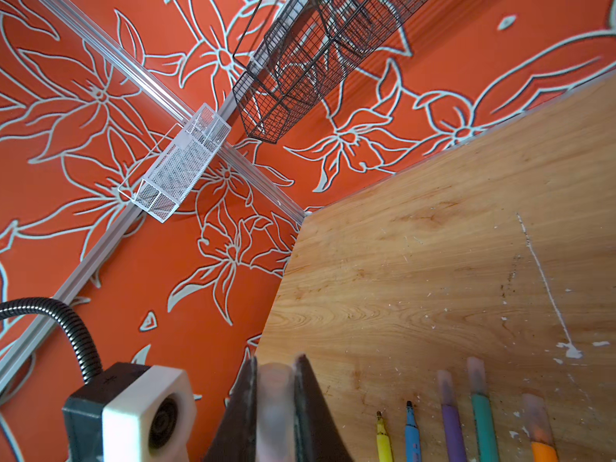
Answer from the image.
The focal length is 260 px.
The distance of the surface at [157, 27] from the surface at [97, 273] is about 53.5cm.
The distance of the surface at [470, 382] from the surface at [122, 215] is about 66.7cm.
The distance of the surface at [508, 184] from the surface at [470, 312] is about 19.4cm.
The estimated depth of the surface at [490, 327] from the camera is 33.7cm.
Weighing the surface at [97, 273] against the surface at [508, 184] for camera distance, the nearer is the surface at [508, 184].
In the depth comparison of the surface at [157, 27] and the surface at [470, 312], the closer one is the surface at [470, 312].
